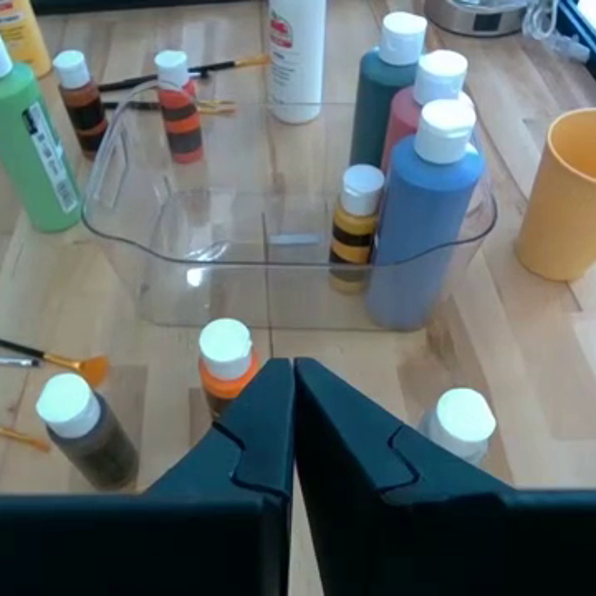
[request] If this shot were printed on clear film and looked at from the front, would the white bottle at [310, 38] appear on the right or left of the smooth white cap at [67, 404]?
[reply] right
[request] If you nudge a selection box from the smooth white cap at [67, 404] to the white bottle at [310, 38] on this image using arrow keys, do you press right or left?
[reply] right
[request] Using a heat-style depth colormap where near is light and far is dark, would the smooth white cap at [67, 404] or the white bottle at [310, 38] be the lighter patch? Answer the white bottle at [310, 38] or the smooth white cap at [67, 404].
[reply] the smooth white cap
